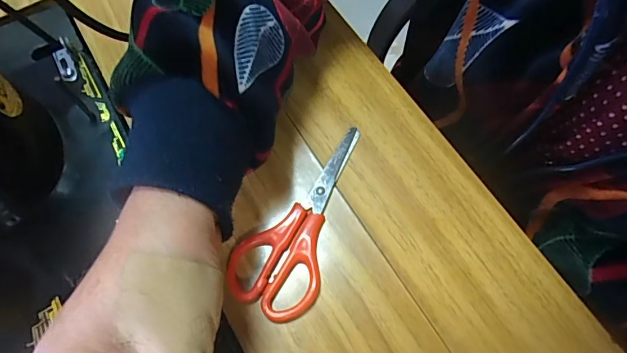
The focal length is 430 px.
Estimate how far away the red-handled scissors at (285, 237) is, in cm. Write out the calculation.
Edges: (359, 136), (226, 272)
True size across the view: about 11.3 cm
Size in the image = sqrt((359 - 226)^2 + (272 - 136)^2) = 190 px
Depth = focal length * true size / size in the image = 430 * 11.3 / 190 = 25.6 cm
